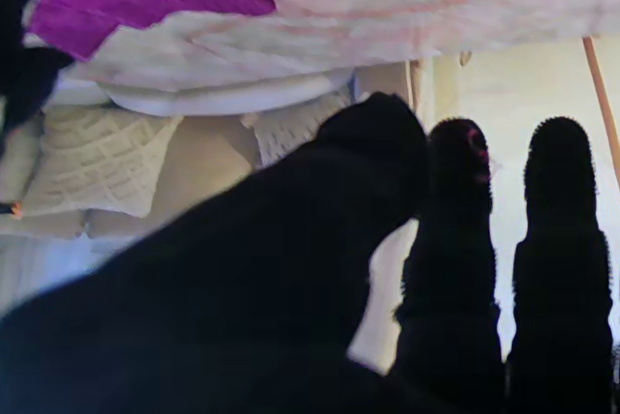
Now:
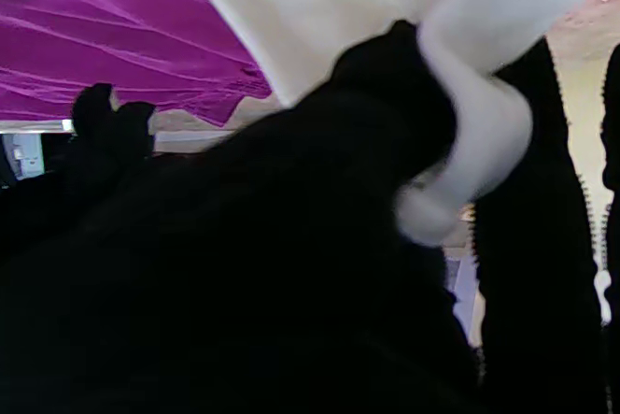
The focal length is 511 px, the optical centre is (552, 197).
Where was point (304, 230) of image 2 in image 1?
on the gripper
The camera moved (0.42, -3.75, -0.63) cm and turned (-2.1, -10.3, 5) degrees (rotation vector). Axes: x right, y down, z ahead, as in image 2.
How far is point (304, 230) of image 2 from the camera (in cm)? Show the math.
Match in image 1: it moves with the camera, so can't triangulate
Depth ≈ 6.1 cm
